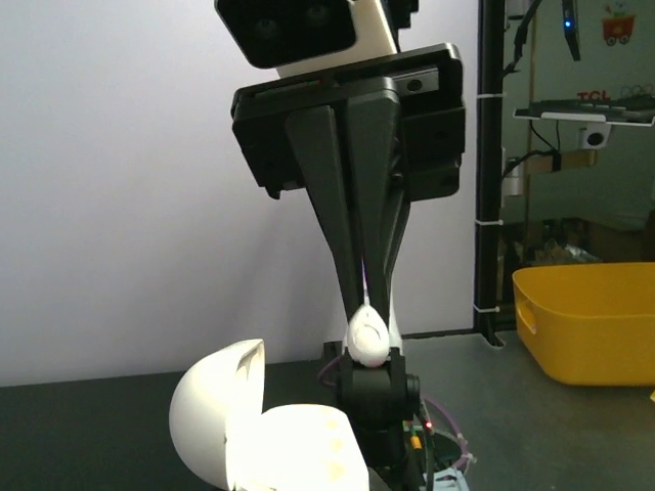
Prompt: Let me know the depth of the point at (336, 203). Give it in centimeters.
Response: 17.5

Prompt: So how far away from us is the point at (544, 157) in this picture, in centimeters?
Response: 77.1

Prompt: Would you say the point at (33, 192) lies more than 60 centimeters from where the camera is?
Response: Yep.

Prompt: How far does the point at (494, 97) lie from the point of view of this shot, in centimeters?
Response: 71.6

